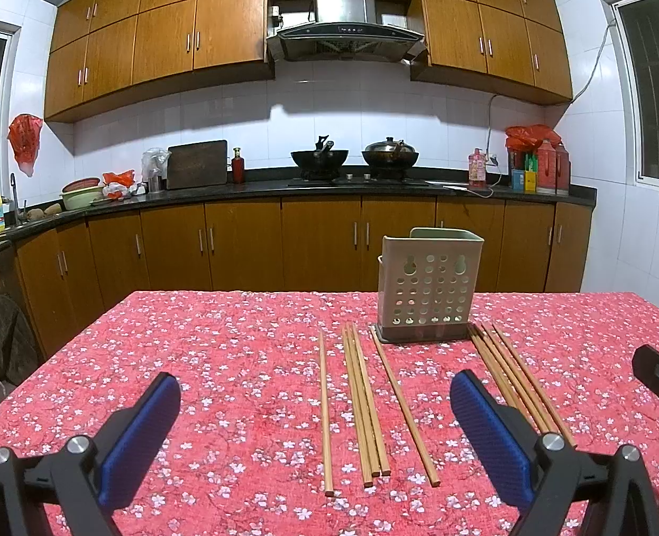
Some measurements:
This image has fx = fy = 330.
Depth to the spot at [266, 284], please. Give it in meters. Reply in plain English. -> Somewhere near 1.59 meters.
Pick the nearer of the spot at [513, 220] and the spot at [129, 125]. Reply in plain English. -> The spot at [513, 220] is nearer.
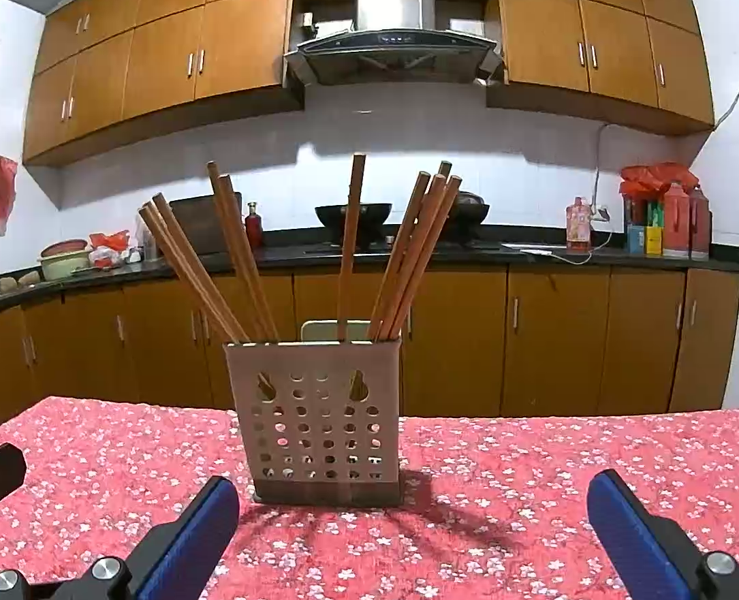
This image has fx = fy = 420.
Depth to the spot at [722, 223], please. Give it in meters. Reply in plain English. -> Somewhere near 1.45 meters.
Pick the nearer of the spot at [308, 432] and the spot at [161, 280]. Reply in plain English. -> The spot at [308, 432] is nearer.
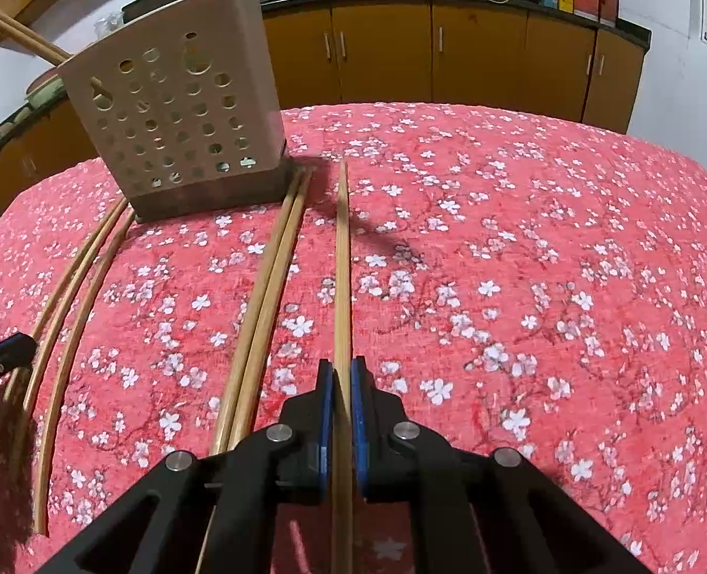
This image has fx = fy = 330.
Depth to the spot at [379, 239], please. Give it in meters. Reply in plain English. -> Somewhere near 0.17 meters.
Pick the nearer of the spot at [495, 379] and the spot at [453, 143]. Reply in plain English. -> The spot at [495, 379] is nearer.
